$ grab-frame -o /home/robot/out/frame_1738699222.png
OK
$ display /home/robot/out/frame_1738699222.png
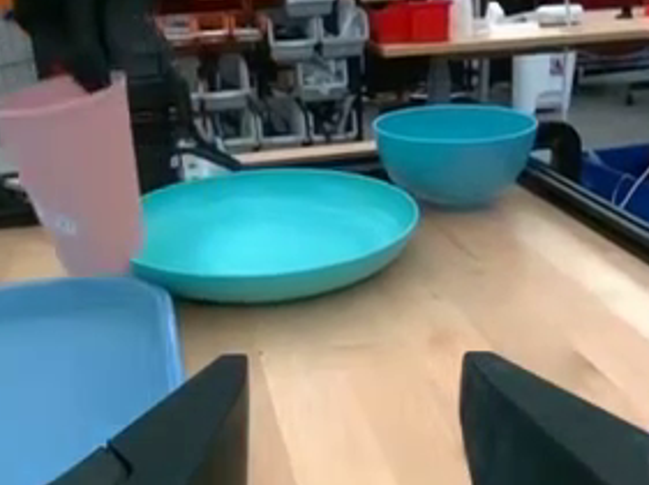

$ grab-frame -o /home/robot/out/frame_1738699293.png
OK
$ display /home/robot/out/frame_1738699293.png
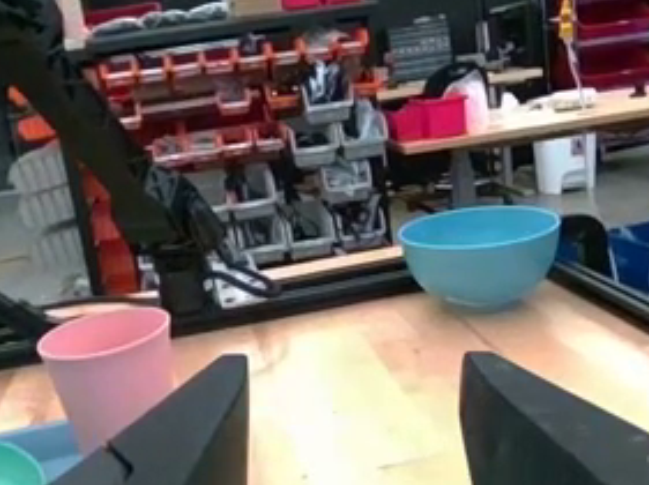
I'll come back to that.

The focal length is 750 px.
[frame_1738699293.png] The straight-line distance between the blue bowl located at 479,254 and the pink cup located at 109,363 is 353 millimeters.
